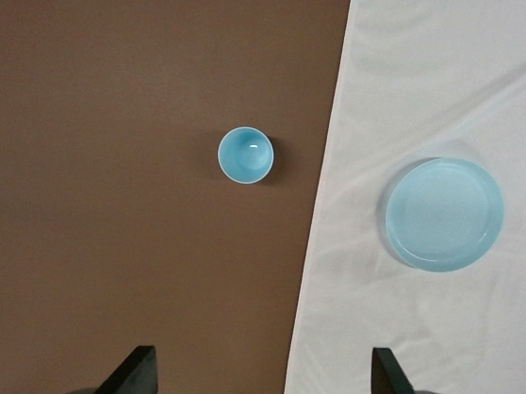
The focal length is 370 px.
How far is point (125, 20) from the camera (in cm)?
54.0
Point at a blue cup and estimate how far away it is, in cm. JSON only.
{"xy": [244, 155], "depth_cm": 57.0}
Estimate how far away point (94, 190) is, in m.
0.603
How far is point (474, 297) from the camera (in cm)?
62.2
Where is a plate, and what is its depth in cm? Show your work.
Position in the image: (444, 221)
Edge pixels: (386, 215), (502, 215)
Apparent size = 502 - 386 = 116 px
True size: about 18.6 cm
Depth = focal length * true size / apparent size = 370 * 18.6 / 116 = 59.3 cm
